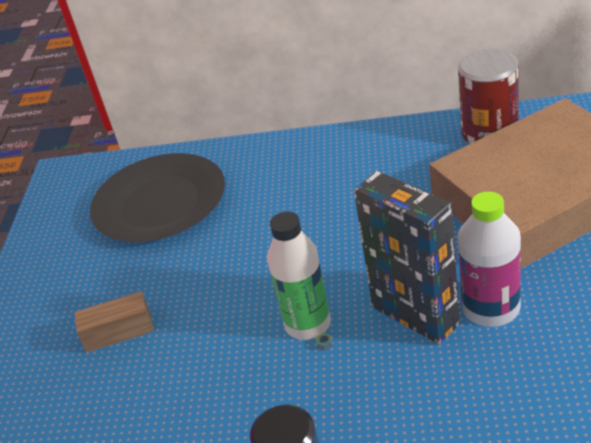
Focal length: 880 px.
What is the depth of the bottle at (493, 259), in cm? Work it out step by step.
Actual size ≈ 5.8 cm
Edge pixels: (459, 259), (519, 259)
Apparent size = 519 - 459 = 60 px
Depth = focal length * actual size / apparent size = 880 * 5.8 / 60 = 85.1 cm
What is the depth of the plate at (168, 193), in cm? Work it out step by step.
Actual size ≈ 18.2 cm
Edge pixels: (90, 217), (224, 177)
Apparent size = sqrt((224 - 90)^2 + (217 - 177)^2) = 140 px
Depth = focal length * actual size / apparent size = 880 * 18.2 / 140 = 114.4 cm
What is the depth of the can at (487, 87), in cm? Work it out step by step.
Actual size ≈ 10.7 cm
Edge pixels: (487, 49), (489, 134)
Apparent size = sqrt((489 - 487)^2 + (134 - 49)^2) = 85 px
Depth = focal length * actual size / apparent size = 880 * 10.7 / 85 = 110.8 cm
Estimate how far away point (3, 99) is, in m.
2.83
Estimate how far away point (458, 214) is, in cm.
104.4
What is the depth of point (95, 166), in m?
1.26
